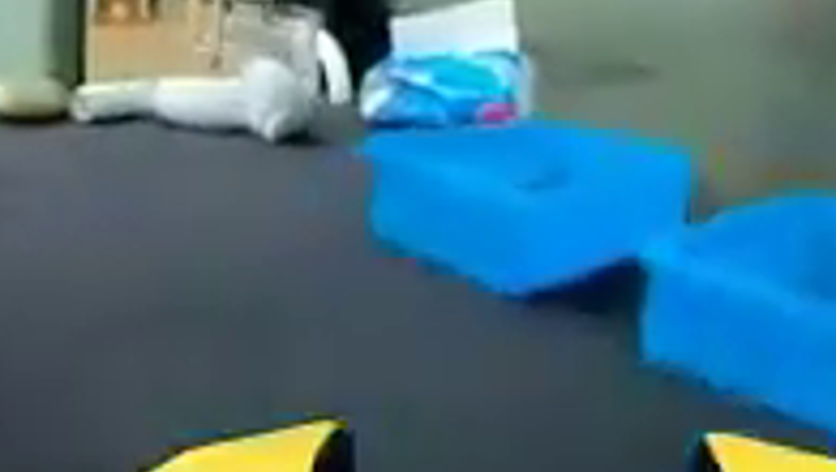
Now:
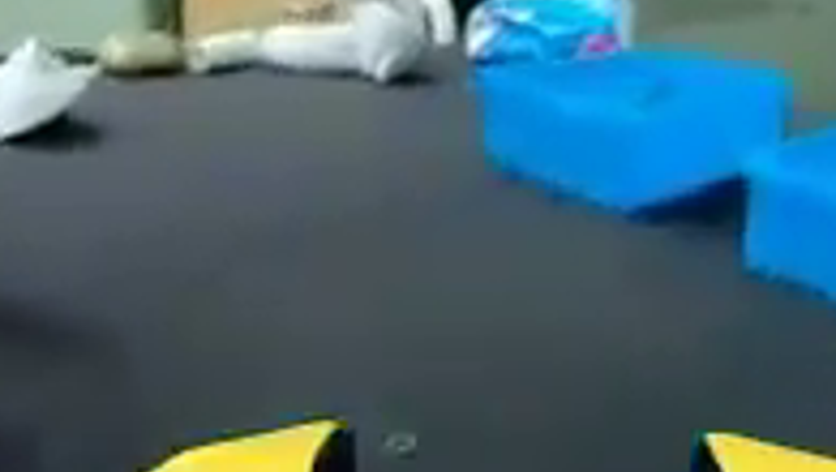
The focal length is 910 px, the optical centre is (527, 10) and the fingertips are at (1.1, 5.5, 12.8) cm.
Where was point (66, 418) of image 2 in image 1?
out of view
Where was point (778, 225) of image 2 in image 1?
[676, 314]
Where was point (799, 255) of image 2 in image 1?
[699, 347]
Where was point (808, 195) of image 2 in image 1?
[709, 282]
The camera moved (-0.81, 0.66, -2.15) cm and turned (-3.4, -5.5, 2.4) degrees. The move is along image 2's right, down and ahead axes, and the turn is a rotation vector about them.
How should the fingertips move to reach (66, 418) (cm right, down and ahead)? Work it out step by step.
Same point in image 1: out of view, so can't triangulate
Estimated depth ≈ 22.9 cm
Right of the camera ≈ -13.9 cm
Down from the camera ≈ 12.3 cm
Offset = (right, down, depth) - fingertips = (-13.9, 12.3, 22.9) - (1.1, 5.5, 12.8) = (-15.0, 6.8, 10.1) cm
Would the fingertips close on that exact spot? no
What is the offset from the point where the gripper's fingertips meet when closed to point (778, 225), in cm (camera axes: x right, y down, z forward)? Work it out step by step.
Same point in image 1: (676, 314)
Lens distortion: too large to triangulate
Estimated depth ≈ 37.2 cm
Right of the camera ≈ 10.7 cm
Down from the camera ≈ 9.2 cm
Offset = (right, down, depth) - fingertips = (10.7, 9.2, 37.2) - (1.1, 5.5, 12.8) = (9.6, 3.7, 24.4) cm
Would the fingertips close on that exact spot? no
